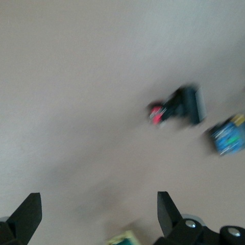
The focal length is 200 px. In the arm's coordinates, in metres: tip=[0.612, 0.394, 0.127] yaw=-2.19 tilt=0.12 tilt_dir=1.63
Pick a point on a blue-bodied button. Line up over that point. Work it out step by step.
Blue-bodied button: at (234, 137)
Going straight down, the gripper lands at: (112, 147)
Gap right in the picture ≈ 0.157 m
Gap up in the picture ≈ 0.023 m
Picture right, in the arm's axes = (cos(yaw), sin(yaw)) = (cos(-2.19), sin(-2.19)) = (-0.580, -0.814)
Picture up, in the arm's axes = (-sin(yaw), cos(yaw)) = (0.814, -0.580)
Move = gap right * picture right + gap up * picture up = 0.157 * (-0.580, -0.814) + 0.023 * (0.814, -0.580) = (-0.072, -0.141) m
Target = tip + move = (0.612, 0.394) + (-0.072, -0.141) = (0.540, 0.253) m
Length of the move = sqrt((-0.072)^2 + (-0.141)^2) = 0.158 m
Lined up before moving (within 0.02 m)? 0.158 >= 0.02, so no
